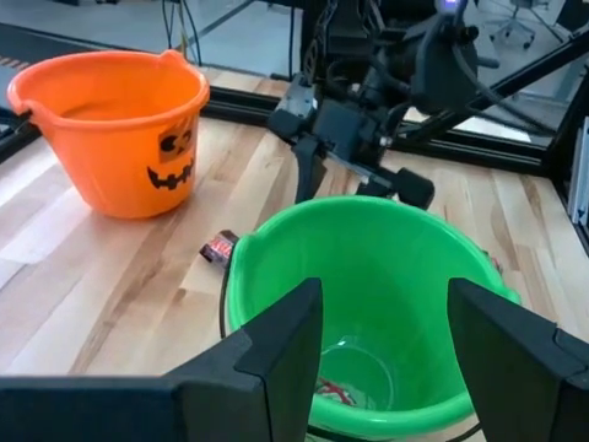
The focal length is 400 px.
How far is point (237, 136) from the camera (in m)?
0.583
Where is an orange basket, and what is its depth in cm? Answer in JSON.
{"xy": [114, 102], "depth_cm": 44.5}
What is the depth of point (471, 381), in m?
0.090
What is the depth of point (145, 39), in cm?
298.5
